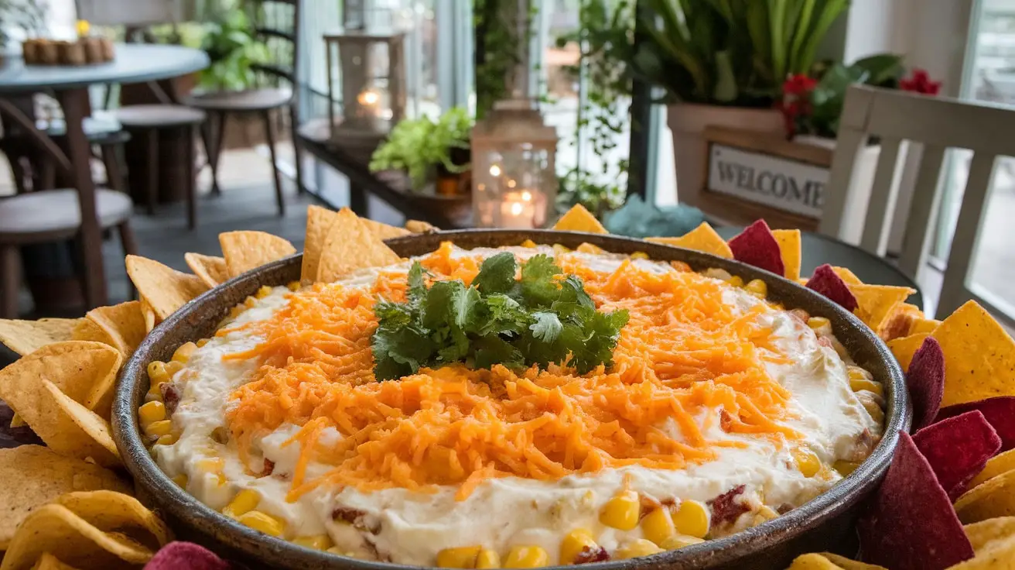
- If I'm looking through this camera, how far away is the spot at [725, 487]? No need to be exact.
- 0.44m
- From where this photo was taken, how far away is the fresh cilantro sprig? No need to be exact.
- 0.50m
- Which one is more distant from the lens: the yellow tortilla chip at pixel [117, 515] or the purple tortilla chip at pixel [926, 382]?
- The purple tortilla chip
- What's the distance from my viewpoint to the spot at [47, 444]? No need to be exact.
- 0.49m
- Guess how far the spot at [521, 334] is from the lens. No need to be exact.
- 0.50m
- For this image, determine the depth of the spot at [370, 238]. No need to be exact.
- 0.65m
